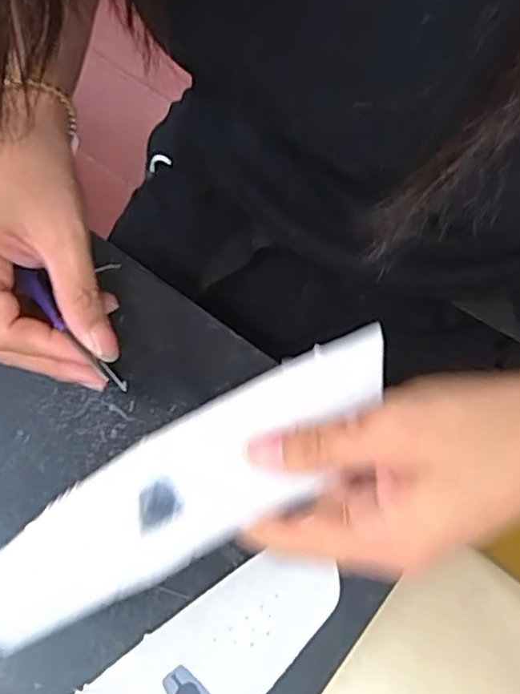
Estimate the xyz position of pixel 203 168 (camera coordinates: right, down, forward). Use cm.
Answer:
(-3.6, -11.3, 42.8)

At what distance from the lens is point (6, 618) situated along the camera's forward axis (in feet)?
0.79

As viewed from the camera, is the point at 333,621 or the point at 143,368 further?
the point at 143,368

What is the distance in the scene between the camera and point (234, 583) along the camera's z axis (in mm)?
307

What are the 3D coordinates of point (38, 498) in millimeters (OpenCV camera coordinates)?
(-113, 77, 319)

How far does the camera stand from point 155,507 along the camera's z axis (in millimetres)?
238

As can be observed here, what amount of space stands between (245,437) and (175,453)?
29 millimetres

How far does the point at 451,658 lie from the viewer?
0.32 meters

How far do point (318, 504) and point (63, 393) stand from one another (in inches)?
6.73

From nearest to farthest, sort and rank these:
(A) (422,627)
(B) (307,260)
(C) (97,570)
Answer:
(C) (97,570)
(A) (422,627)
(B) (307,260)

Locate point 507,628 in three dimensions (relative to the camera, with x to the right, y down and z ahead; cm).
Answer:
(12.8, 14.6, 32.2)

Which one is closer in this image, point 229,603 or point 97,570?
point 97,570

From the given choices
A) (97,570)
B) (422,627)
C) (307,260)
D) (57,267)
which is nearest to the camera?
(97,570)

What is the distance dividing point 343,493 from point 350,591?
0.10m

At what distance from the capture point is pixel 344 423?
0.22m

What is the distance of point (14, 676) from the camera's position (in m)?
0.29

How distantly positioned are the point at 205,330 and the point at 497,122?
7.78 inches

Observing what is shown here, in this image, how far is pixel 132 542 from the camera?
23.1 cm

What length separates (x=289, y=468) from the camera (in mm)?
231

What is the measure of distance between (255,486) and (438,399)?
2.82 inches

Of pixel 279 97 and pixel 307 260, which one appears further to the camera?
pixel 307 260

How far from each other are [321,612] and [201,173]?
0.28 metres

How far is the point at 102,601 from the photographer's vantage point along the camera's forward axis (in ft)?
0.73
